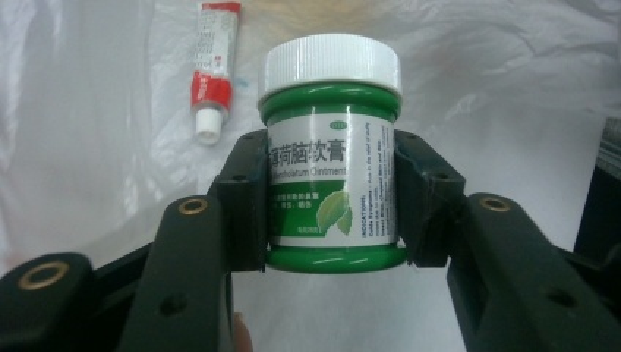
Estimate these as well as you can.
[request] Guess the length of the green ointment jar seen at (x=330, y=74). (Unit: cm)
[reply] 6.5
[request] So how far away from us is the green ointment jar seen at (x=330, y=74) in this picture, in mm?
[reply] 86
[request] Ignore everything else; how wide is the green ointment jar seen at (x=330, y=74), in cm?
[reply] 3.7
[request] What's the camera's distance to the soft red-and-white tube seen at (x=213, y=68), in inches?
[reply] 8.1
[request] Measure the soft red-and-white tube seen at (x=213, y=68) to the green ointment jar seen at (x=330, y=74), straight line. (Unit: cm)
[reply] 14.4
